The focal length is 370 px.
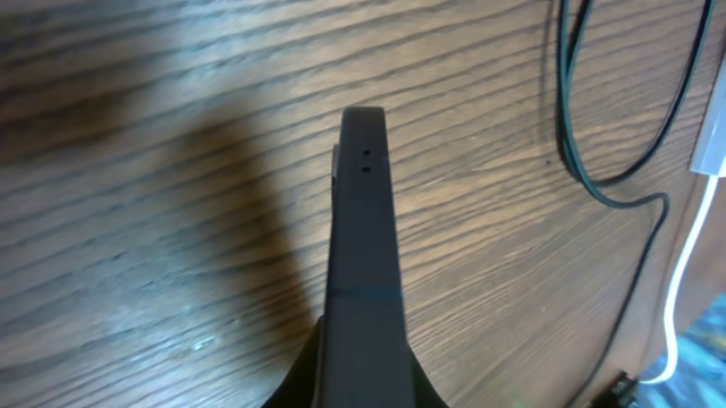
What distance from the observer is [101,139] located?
0.337ft

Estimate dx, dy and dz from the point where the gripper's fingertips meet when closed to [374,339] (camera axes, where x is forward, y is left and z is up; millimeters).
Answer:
(-32, -3, 11)

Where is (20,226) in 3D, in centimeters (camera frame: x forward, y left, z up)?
(10.0, 9.4, -0.6)

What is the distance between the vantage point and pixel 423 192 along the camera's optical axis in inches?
6.92

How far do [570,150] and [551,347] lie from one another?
194 millimetres

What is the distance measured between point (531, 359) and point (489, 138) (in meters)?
0.220

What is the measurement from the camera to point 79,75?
0.096 metres

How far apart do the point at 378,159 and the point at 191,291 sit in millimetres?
87

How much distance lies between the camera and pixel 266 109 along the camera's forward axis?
124 mm

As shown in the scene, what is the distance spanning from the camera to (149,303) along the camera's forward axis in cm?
12.4

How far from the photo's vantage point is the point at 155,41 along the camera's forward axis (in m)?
0.102

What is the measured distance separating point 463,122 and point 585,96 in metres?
0.103

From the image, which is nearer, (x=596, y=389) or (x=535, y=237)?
(x=535, y=237)

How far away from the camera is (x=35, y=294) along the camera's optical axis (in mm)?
106

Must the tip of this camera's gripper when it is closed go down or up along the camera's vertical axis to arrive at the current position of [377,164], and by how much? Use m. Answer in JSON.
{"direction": "up", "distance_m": 0.043}

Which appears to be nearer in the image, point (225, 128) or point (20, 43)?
point (20, 43)

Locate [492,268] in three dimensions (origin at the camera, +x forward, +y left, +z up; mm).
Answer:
(230, -80, -39)

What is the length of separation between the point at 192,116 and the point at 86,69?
0.090 feet

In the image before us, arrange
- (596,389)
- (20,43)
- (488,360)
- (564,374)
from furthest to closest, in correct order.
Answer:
(596,389) > (564,374) > (488,360) > (20,43)

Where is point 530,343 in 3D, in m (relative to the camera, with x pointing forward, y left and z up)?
(0.298, -0.135, -0.113)

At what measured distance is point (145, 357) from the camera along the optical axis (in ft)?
0.426

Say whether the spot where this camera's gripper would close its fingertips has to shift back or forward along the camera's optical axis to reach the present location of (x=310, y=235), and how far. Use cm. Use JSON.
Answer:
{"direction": "forward", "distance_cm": 5.5}

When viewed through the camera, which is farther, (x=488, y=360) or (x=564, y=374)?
(x=564, y=374)

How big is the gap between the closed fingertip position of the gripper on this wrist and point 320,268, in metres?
0.065

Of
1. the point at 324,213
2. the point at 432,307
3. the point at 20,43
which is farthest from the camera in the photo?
the point at 432,307

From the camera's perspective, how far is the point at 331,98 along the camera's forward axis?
0.444 feet

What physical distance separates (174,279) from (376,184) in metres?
0.085
